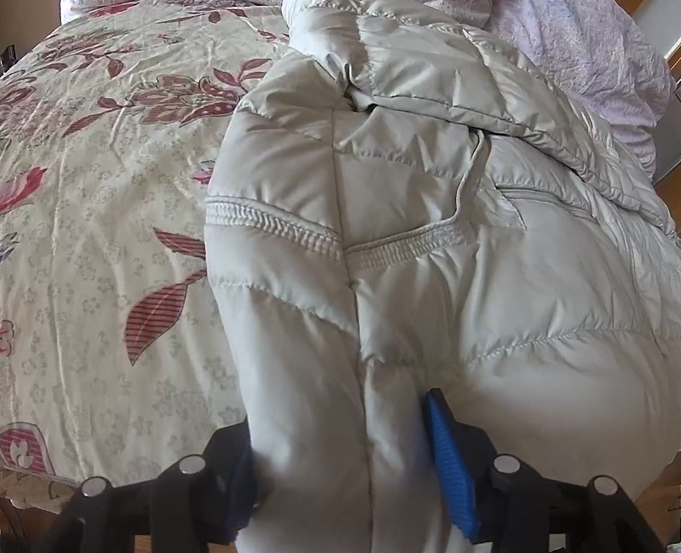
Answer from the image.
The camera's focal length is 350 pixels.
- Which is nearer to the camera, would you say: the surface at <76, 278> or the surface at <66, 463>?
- The surface at <66, 463>.
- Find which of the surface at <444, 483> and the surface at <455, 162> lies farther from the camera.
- The surface at <455, 162>.
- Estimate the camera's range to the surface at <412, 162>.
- Around 18.2 centimeters.
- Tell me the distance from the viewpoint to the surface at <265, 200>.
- Around 12.9 centimeters.
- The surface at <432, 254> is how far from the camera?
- Around 14.6 centimeters.
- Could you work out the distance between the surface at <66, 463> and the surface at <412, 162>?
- Around 21.4 centimeters.
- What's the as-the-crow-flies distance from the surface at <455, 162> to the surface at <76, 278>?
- Around 20.6 centimeters.
